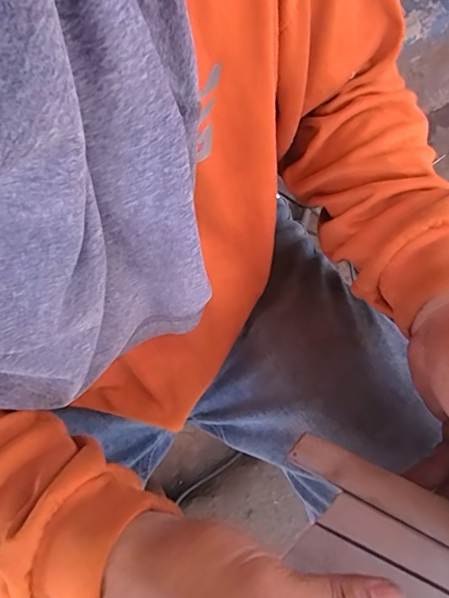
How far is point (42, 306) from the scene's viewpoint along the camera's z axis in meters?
0.228

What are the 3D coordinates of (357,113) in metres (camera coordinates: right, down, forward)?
(0.088, -0.122, 0.301)

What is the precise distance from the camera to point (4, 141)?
14.9cm

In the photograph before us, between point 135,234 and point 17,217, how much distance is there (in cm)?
5.6

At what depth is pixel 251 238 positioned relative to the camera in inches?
12.44

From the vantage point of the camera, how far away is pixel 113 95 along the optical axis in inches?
7.01

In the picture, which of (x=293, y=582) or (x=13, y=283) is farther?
(x=13, y=283)

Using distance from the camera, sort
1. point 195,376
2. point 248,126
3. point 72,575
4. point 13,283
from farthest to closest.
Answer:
point 195,376 > point 248,126 > point 13,283 > point 72,575

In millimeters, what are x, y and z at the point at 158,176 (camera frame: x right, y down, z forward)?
(-28, -54, 212)

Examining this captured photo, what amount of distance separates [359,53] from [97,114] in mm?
179

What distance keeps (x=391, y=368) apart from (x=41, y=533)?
8.34 inches

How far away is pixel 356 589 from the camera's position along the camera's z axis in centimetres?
17.9

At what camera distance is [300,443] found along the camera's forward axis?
10.00 inches

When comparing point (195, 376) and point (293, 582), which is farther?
point (195, 376)

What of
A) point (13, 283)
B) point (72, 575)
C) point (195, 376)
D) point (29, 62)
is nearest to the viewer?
point (29, 62)

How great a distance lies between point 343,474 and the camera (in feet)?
0.761

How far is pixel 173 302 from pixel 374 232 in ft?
0.419

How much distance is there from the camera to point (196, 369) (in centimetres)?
35.8

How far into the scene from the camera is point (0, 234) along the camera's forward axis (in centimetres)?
21.4

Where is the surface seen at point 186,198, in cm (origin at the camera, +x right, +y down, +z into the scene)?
(-1.7, -4.7, 22.3)

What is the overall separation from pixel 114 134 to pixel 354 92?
18.2cm

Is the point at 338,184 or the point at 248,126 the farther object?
the point at 338,184

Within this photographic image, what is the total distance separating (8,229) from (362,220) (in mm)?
189
